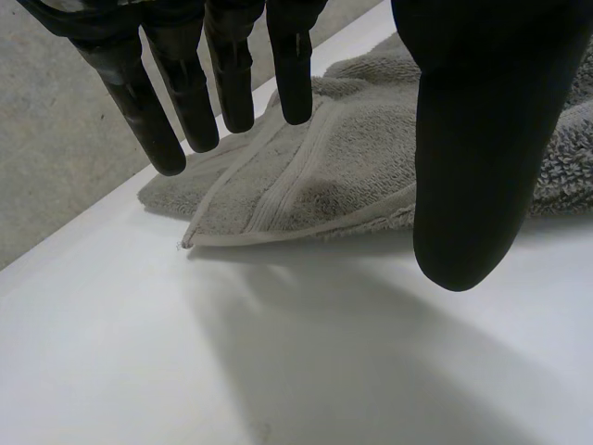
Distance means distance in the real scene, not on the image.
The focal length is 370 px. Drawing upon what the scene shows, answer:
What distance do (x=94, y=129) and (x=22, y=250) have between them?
221mm

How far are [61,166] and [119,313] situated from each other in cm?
41.9

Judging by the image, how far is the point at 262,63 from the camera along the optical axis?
67.5cm

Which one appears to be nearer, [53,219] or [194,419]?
[194,419]

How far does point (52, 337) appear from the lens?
0.283 metres

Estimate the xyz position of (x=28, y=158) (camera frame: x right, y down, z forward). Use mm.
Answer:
(-403, -100, 539)

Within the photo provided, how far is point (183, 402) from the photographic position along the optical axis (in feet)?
0.533

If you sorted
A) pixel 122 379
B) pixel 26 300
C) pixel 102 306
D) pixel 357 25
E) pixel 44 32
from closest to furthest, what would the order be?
pixel 122 379 → pixel 102 306 → pixel 26 300 → pixel 44 32 → pixel 357 25

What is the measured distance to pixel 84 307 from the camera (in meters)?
0.294

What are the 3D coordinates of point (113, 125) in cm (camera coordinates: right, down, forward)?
(-29.7, -16.1, 58.3)

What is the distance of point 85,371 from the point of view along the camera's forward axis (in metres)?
0.223

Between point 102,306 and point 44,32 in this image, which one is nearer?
point 102,306

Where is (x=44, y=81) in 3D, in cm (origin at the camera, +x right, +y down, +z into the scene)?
(-36.8, -21.0, 52.3)

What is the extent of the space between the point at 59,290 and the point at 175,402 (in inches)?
10.16

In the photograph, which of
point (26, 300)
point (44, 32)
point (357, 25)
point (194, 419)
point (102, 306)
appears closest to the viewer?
point (194, 419)

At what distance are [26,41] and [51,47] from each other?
2.8 centimetres

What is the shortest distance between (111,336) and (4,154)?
1.483 feet

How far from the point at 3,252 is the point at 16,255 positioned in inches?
0.65

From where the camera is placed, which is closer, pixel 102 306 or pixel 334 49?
pixel 102 306

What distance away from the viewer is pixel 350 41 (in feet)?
1.978

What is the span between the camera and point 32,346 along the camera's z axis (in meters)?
0.291

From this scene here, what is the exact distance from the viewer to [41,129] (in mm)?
537

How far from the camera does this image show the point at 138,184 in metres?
0.555
